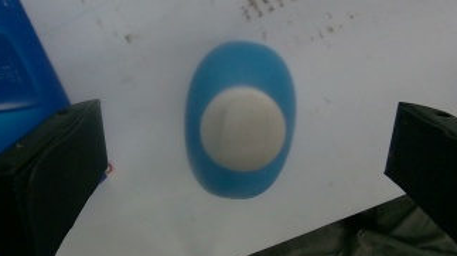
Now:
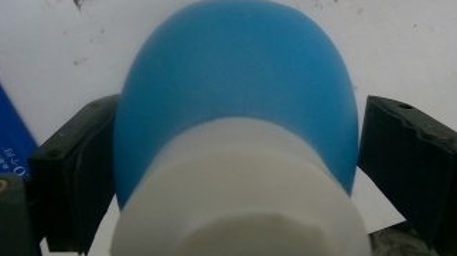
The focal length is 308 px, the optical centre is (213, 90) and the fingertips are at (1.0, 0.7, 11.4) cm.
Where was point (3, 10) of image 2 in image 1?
[74, 43]
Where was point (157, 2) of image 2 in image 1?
[184, 38]
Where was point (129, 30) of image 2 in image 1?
[163, 58]
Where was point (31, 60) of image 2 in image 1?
[91, 78]
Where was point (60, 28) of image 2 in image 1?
[114, 56]
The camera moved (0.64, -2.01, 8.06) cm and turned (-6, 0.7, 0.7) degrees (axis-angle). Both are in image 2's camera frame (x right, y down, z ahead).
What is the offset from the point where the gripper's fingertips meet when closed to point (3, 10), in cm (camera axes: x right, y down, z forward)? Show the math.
Match in image 1: (74, 43)
Lens distortion: small
Corrected for the turn = (74, 43) rotated by (6, -0.7, -0.7) degrees = (66, 11)
Shift in x = 66 − 3 = 63 px
Pixels from centre = 66 − 213 = -147 px
Depth = (focal length × move right − pixels from centre × move ahead) / shift = (308 × 0.64 − (-147) × 8.06) / 63 = (197.12 − (-1184.82)) / 63 = 1381.94 / 63 = 21.9 cm
Right of the camera ≈ -15.1 cm
Down from the camera ≈ -5.8 cm
Offset = (right, down, depth) − fingertips = (-15.1, -5.8, 21.9) − (1.0, 0.7, 11.4) = (-16.1, -6.5, 10.5) cm
If I closed now, would that point be between the fingertips? no
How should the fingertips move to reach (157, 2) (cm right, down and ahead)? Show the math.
Match in image 1: (184, 38)
Lens distortion: small
Corrected for the turn = (184, 38) rotated by (6, -0.7, -0.7) degrees = (179, 4)
Shift in x = 179 − 157 = 22 px
Pixels from centre = 179 − 213 = -34 px
Depth = (focal length × move right − pixels from centre × move ahead) / shift = (308 × 0.64 − (-34) × 8.06) / 22 = (197.12 − (-274.04)) / 22 = 471.16 / 22 = 21.4 cm
Right of the camera = (x − centre x) × depth / focal length = (157 − 213) × 21.4 / 308 = -3.9 cm
Down from the camera = (y − centre y) × depth / focal length = (2 − 90) × 21.4 / 308 = -6.1 cm
Offset = (right, down, depth) − fingertips = (-3.9, -6.1, 21.4) − (1.0, 0.7, 11.4) = (-4.9, -6.8, 10.0) cm
If I closed now, would that point be between the fingertips? no
